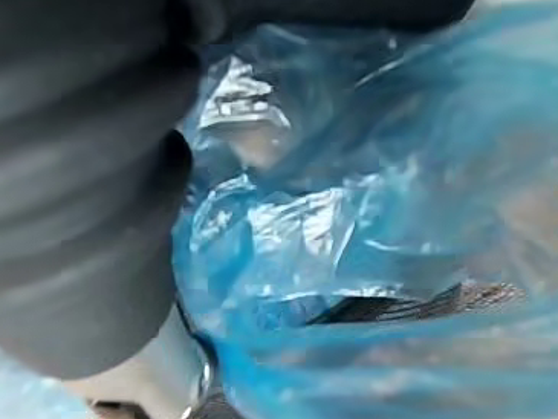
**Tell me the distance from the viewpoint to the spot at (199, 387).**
I'd say 0.139 m.

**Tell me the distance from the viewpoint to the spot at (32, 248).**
I'd say 0.073 m.

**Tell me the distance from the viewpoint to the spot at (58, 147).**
I'd say 0.060 m.

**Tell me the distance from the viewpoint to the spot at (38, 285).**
I'd say 0.078 m.

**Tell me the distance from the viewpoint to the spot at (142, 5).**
I'd say 0.066 m.

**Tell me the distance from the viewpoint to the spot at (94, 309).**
I'd say 0.106 m.

